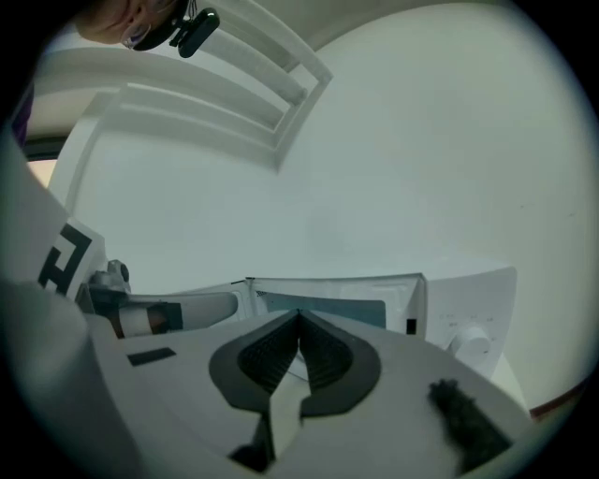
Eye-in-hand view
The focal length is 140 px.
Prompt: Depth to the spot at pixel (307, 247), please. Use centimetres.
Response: 67.5

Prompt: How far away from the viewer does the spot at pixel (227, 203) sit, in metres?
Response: 0.555

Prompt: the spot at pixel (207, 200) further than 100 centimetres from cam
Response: No

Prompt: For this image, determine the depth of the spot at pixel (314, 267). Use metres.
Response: 0.651

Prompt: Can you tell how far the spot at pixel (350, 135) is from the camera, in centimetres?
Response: 51.3

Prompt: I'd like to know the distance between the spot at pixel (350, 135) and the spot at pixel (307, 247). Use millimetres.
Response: 550

